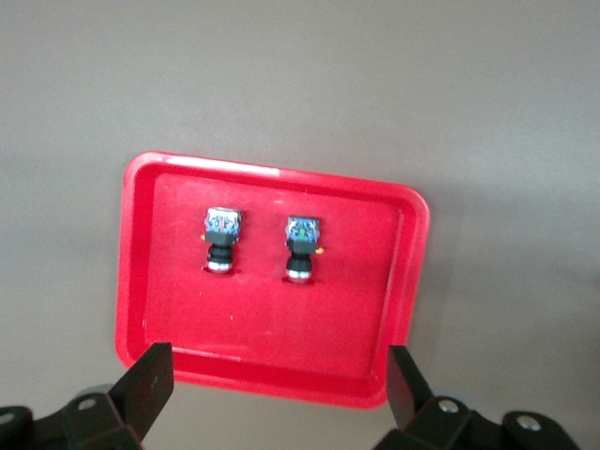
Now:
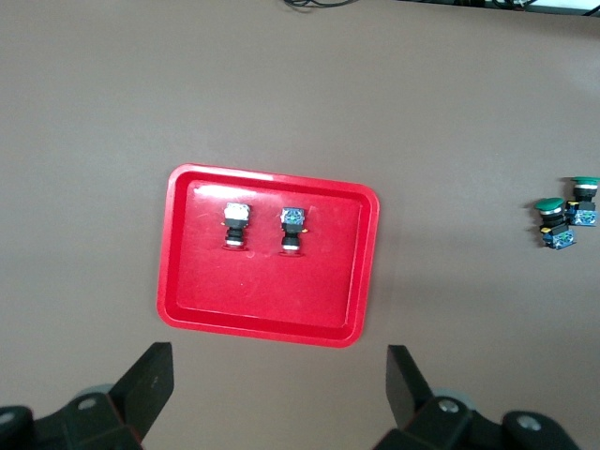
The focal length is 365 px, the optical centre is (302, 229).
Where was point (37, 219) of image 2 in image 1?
out of view
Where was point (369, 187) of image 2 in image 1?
[415, 189]
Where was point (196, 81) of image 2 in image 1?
[164, 26]
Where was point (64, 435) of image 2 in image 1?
on the gripper
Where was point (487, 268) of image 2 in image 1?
[579, 306]
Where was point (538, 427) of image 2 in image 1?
on the gripper
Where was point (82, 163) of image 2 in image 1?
[6, 146]
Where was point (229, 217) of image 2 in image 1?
[211, 230]
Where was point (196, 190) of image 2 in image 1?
[166, 188]
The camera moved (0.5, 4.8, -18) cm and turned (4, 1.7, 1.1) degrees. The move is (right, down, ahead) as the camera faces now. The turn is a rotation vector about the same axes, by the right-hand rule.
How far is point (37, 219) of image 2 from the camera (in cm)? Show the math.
Match in image 1: out of view, so can't triangulate
Estimated depth: about 60.0 cm
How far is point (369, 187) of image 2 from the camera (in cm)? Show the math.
Match in image 1: (415, 189)
Lens distortion: small
Corrected for the turn = (415, 189) rotated by (-4, -1.7, -1.1) degrees = (402, 213)
Shift in x = 402 - 369 = 33 px
Pixels from centre = 402 - 302 = 100 px
Depth = (focal length * move right - pixels from centre * move ahead) / shift = (365 * 0.5 - 100 * (-18)) / 33 = (182.5 - (-1800)) / 33 = 1982.5 / 33 = 60.1 cm
